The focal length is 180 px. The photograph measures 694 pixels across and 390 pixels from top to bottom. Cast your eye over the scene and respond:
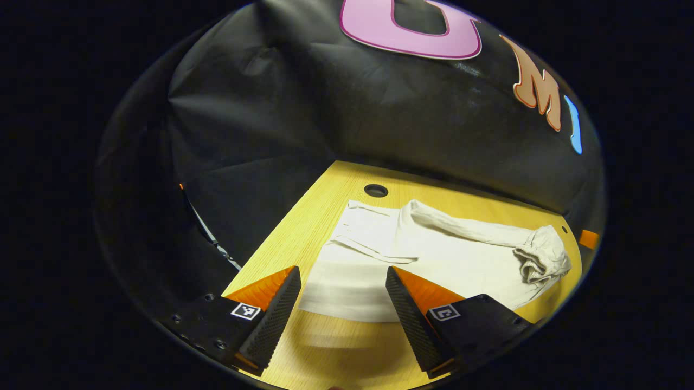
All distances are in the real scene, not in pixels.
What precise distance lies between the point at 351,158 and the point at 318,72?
12.0 centimetres

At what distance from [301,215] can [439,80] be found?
0.581 ft

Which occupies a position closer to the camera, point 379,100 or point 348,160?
point 379,100

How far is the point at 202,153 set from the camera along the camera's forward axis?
0.144m

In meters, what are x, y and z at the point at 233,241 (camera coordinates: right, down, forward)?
(-0.198, 0.087, 0.247)

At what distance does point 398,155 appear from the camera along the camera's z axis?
17.4cm

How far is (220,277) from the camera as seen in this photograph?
0.207 m

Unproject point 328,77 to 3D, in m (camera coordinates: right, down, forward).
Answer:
(-0.017, -0.123, 0.119)

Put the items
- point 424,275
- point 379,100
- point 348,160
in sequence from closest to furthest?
point 424,275
point 379,100
point 348,160

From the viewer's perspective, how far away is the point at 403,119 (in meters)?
0.138

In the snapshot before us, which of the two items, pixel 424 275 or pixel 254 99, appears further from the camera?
pixel 254 99

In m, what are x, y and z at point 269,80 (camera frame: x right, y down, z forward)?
(-0.077, -0.133, 0.122)

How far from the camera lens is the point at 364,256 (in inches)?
4.08

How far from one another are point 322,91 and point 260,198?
0.559ft

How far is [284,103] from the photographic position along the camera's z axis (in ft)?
0.473

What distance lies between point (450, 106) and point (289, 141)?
0.169 m

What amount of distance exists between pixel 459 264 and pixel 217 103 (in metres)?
0.274

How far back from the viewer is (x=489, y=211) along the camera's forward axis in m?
0.152

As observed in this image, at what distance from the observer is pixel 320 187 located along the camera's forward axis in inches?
6.88

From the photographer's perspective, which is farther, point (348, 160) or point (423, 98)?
point (348, 160)

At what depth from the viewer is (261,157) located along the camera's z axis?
179 millimetres

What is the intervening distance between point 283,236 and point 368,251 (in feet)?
0.201

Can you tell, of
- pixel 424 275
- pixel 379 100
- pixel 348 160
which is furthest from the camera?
pixel 348 160
